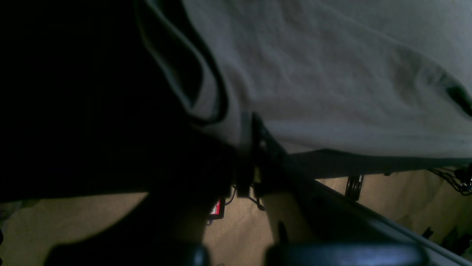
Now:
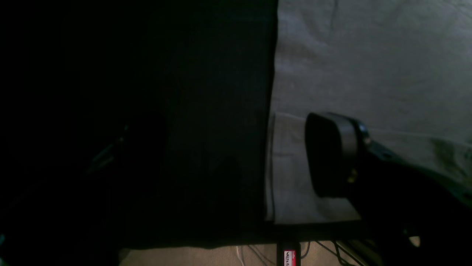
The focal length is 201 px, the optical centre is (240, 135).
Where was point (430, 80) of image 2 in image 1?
out of view
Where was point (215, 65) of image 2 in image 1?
out of view
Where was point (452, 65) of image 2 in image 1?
out of view
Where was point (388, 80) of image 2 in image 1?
out of view
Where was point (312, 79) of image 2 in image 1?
out of view
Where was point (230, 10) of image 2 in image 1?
out of view
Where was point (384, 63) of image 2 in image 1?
out of view
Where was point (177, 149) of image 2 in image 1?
out of view
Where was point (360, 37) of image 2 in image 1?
out of view
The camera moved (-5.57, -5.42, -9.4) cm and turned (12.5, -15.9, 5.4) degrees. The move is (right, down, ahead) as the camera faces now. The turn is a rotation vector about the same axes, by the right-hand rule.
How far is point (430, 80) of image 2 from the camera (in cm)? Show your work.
Match in image 1: out of view, so can't triangulate
Depth ≈ 23.1 cm
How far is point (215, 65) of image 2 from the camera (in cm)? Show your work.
Match in image 1: out of view, so can't triangulate
Depth ≈ 19.5 cm
